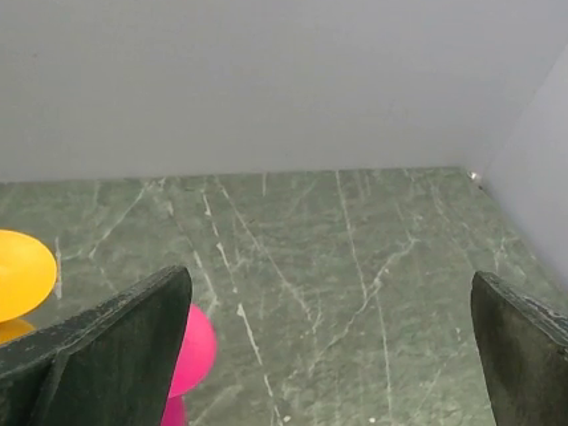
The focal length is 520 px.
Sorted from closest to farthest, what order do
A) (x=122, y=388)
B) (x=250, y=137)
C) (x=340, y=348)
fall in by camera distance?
(x=122, y=388)
(x=340, y=348)
(x=250, y=137)

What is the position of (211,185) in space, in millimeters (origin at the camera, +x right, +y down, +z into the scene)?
(-121, -47, 901)

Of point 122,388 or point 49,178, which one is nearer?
point 122,388

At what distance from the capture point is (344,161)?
1.00 metres

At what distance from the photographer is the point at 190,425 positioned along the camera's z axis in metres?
0.60

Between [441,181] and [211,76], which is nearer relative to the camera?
[211,76]

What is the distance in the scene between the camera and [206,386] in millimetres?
641

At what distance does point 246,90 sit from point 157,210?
9.11 inches

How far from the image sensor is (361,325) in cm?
75.9

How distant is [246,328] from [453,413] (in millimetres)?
305

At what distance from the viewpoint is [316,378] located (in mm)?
680

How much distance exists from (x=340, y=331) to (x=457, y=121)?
1.703ft

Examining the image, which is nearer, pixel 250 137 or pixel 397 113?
pixel 250 137

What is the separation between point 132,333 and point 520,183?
107.8cm

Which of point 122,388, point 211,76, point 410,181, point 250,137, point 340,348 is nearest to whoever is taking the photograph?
point 122,388

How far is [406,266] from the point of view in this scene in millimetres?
872

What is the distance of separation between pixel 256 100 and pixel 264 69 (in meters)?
0.06

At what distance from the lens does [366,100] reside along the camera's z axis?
0.91m

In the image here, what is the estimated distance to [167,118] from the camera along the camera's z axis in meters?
0.81

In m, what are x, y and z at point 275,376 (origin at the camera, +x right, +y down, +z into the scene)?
(-0.010, 0.210, 0.670)

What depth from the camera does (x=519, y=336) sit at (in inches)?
4.25

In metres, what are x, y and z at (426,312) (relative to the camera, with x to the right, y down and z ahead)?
(0.227, 0.158, 0.807)

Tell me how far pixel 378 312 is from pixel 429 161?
43.3 centimetres
